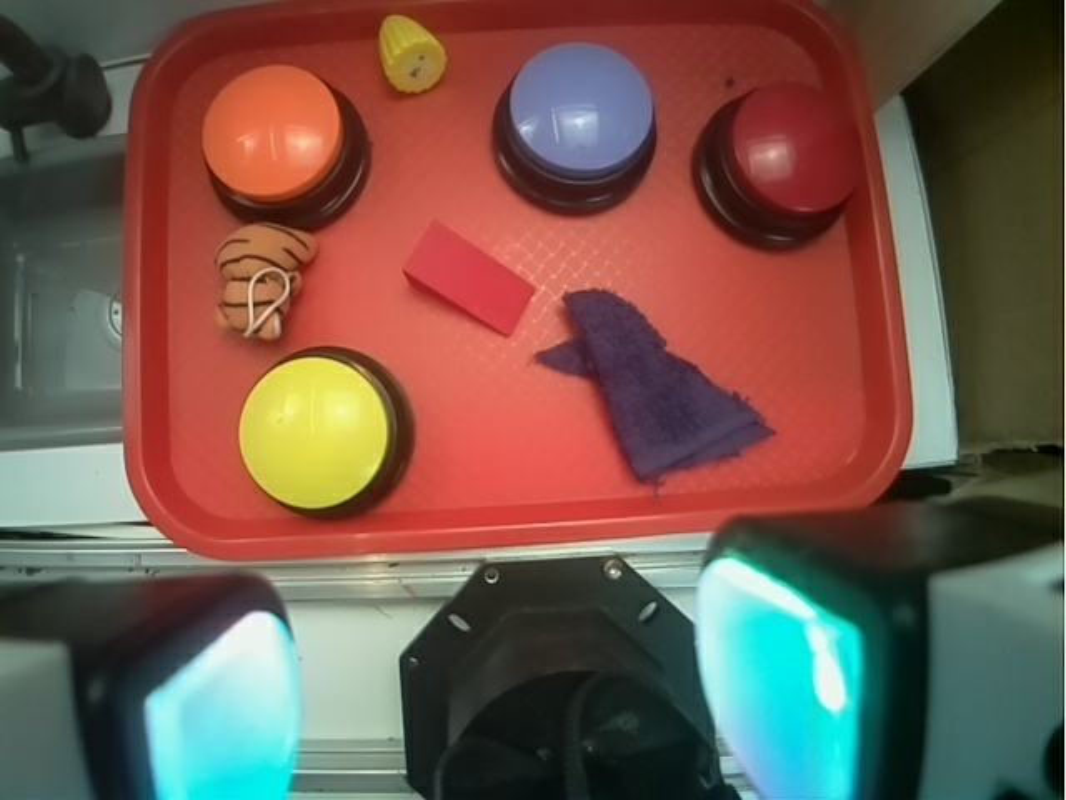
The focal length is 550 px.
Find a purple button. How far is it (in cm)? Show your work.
Location: (578, 115)
Edge pixels: (505, 115), (653, 115)
Apparent size = 653 - 505 = 148 px
Real size ≈ 7.6 cm
Depth = focal length × real size / apparent size = 550 × 7.6 / 148 = 28.2 cm
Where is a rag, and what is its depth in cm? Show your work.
Location: (655, 382)
Edge pixels: (567, 315), (714, 462)
Apparent size = √((714 - 567)² + (462 - 315)²) = 208 px
Real size ≈ 11.3 cm
Depth = focal length × real size / apparent size = 550 × 11.3 / 208 = 29.9 cm
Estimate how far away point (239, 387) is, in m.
0.299
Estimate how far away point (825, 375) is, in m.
0.303
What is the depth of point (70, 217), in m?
0.302
